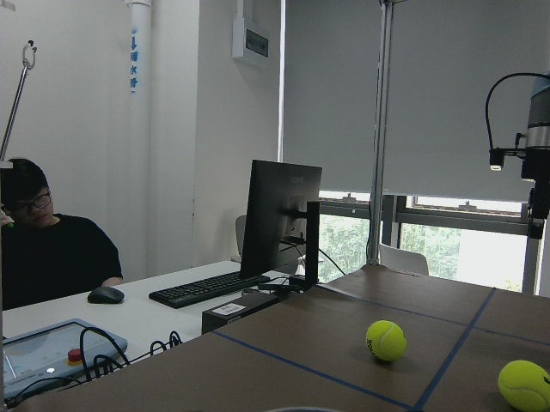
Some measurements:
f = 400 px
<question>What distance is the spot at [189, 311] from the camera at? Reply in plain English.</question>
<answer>The depth of the spot at [189, 311] is 117.6 cm.</answer>
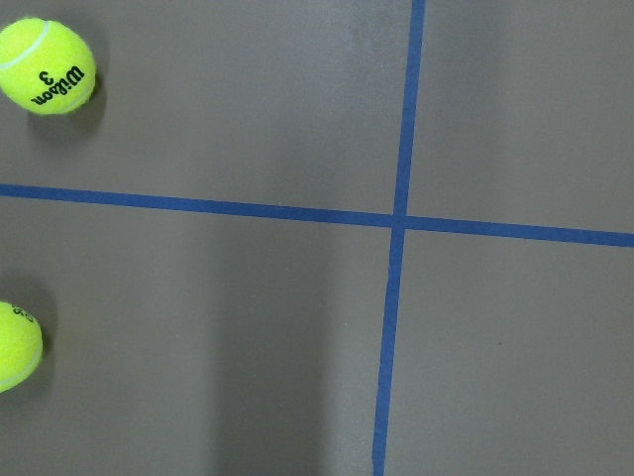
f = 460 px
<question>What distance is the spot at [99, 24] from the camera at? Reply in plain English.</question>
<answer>The depth of the spot at [99, 24] is 37.8 cm.</answer>
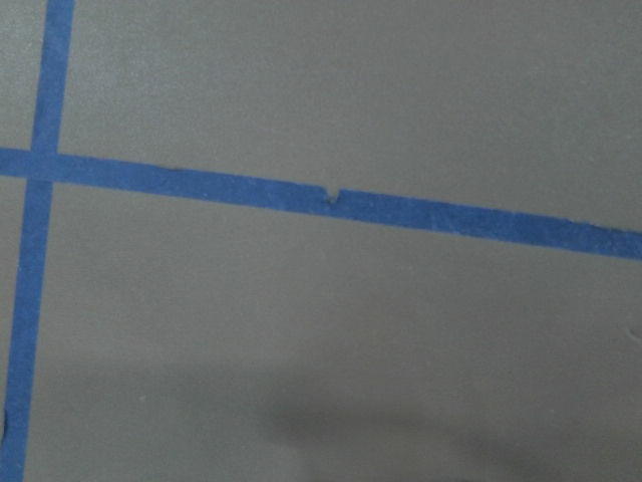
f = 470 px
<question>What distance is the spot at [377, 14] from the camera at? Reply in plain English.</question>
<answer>The depth of the spot at [377, 14] is 15.5 cm.</answer>
